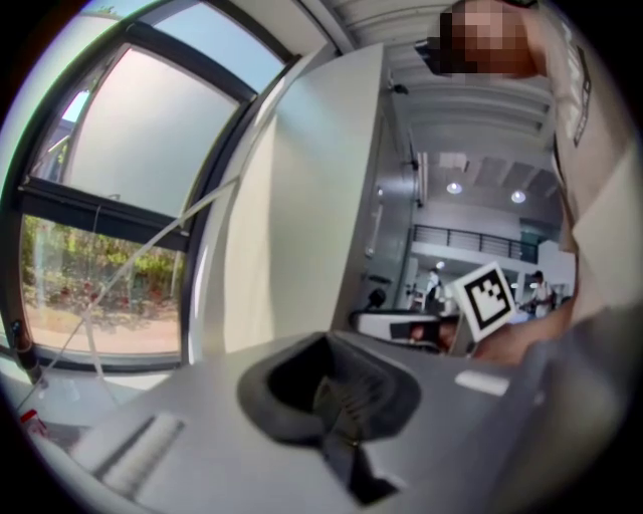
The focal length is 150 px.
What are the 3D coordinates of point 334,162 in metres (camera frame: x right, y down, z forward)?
(0.015, -0.138, 0.196)

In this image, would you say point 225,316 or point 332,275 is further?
point 225,316

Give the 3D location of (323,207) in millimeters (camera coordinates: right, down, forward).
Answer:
(-1, -66, 191)

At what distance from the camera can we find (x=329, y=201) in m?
0.188

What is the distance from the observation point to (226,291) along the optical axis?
310 millimetres

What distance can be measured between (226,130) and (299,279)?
87.0 cm

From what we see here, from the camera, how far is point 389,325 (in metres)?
0.159

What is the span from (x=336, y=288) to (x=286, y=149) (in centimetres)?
30.6

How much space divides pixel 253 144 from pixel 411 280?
1139mm

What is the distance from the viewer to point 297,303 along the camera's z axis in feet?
0.611

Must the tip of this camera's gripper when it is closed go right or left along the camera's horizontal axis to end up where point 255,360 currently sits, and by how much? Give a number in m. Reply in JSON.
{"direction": "left", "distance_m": 0.040}

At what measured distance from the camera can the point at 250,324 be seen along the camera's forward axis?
23.8cm

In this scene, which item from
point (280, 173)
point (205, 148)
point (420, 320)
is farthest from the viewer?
point (205, 148)

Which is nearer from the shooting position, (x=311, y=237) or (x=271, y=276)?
(x=311, y=237)

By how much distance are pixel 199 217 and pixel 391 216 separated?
70.6cm

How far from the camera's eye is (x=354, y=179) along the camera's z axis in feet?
0.565

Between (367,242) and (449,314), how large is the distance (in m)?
0.136

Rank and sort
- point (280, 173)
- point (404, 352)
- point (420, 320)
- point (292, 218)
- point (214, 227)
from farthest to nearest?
point (214, 227), point (280, 173), point (292, 218), point (420, 320), point (404, 352)

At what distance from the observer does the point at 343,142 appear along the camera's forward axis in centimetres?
19.4

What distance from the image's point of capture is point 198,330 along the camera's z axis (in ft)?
1.409

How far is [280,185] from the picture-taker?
0.258 meters

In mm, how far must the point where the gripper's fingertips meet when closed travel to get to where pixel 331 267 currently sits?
72

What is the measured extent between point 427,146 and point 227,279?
2.172 metres

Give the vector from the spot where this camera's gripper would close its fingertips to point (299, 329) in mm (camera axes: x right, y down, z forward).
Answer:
(-38, 38, 67)

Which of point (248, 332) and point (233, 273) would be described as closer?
point (248, 332)

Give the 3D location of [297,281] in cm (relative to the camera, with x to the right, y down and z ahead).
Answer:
(-3.3, 3.2, 19.2)

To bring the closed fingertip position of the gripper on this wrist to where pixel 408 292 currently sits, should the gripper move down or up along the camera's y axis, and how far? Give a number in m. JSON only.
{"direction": "down", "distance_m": 0.120}
